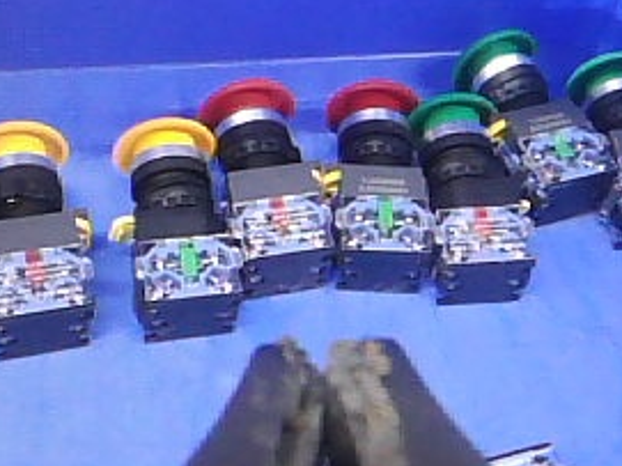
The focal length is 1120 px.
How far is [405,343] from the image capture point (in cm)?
40.9

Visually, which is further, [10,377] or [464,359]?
[464,359]

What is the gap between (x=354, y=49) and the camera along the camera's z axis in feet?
1.594

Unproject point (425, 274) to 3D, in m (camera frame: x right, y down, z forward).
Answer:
(0.043, 0.015, 0.423)

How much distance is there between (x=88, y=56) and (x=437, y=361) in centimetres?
18.7

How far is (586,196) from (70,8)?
21.4 centimetres

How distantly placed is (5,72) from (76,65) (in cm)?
2.8

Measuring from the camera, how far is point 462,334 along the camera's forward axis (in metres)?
0.414

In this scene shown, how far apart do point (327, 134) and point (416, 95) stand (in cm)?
4.4

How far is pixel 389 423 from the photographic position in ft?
0.312

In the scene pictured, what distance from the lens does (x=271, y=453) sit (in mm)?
91

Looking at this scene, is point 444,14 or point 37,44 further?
point 444,14

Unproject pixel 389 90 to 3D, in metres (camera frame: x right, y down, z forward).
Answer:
(0.030, -0.055, 0.433)

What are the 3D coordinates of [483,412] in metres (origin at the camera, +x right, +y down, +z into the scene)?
(0.060, 0.062, 0.396)

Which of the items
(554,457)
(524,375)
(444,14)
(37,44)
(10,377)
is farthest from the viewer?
(444,14)

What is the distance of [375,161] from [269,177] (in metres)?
0.042

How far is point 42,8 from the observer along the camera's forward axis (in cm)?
43.1

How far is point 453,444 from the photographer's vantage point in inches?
3.62

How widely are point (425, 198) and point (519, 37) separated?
0.310 feet

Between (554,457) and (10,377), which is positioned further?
(10,377)

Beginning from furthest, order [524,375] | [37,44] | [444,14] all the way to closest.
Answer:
[444,14]
[37,44]
[524,375]

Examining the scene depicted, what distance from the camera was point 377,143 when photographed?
426 mm

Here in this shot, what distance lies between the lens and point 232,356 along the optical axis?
0.396 meters
